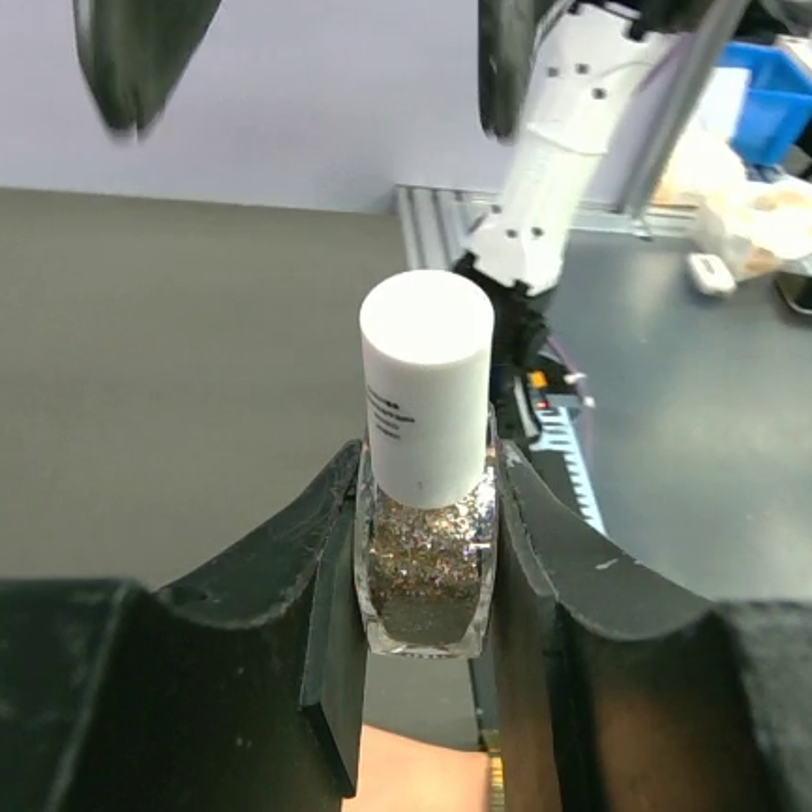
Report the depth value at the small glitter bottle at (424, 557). Approximately 4 inches.
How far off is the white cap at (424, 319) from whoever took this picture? Approximately 3 inches.
